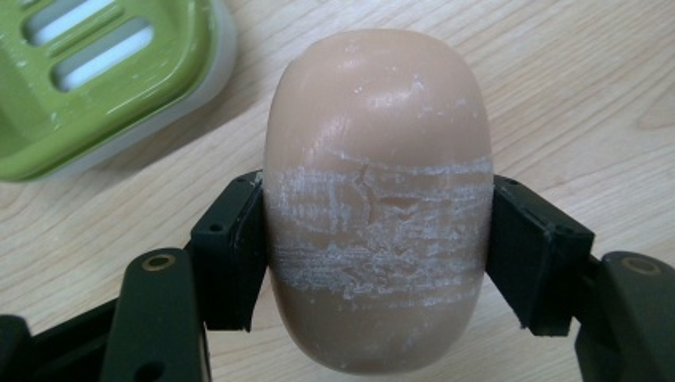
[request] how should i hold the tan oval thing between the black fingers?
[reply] hold it steady with gentle, even pressure, since it could slip and squeezing hard might mark it.
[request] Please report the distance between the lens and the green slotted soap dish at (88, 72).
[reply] 12.4 centimetres
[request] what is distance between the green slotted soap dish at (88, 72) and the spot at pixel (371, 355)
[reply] 13.4 centimetres
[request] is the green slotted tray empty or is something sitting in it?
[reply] the part of it that's in view is empty.
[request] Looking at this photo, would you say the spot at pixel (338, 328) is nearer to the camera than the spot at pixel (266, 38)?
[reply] yes
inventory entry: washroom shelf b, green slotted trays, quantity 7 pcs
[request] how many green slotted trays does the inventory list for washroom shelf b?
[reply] the inventory lists 7 pcs.
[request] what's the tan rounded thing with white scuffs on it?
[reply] it looks like a bar of soap.
